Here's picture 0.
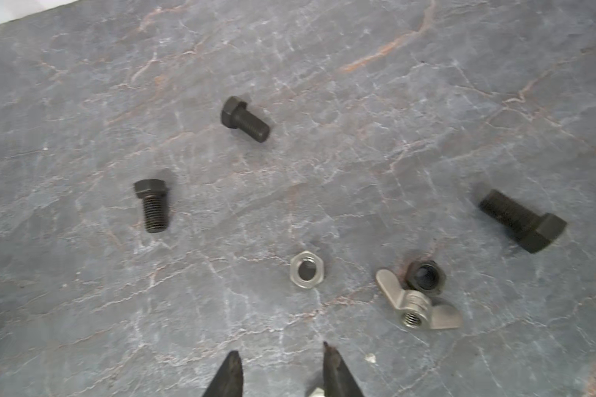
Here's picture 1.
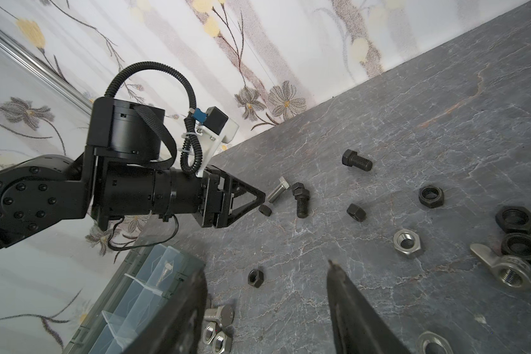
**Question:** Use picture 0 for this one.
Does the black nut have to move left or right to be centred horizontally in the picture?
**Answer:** Left.

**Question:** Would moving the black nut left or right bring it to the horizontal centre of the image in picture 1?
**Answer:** Left.

